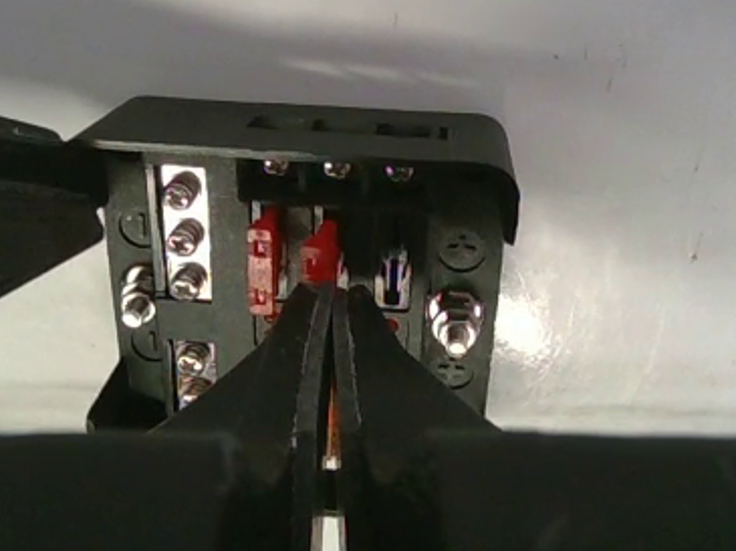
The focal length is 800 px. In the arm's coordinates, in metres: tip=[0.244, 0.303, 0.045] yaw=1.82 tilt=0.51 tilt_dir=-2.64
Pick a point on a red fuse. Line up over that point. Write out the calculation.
Red fuse: pixel (267, 231)
Spot straight below the gripper: (345, 223)
Error right in the picture ≈ -0.009 m
Error up in the picture ≈ 0.012 m
Picture right, in the arm's axes = (cos(yaw), sin(yaw)) = (cos(1.82), sin(1.82)) = (-0.247, 0.969)
Picture up, in the arm's axes = (-sin(yaw), cos(yaw)) = (-0.969, -0.247)
Move = error right · picture right + error up · picture up = -0.009 · (-0.247, 0.969) + 0.012 · (-0.969, -0.247) = (-0.009, -0.012) m
Goal = tip + move = (0.244, 0.303) + (-0.009, -0.012) = (0.235, 0.291) m
Length of the move = √((-0.009)² + (-0.012)²) = 0.015 m
Lined up already (within 0.02 m)? 0.015 < 0.02, so yes
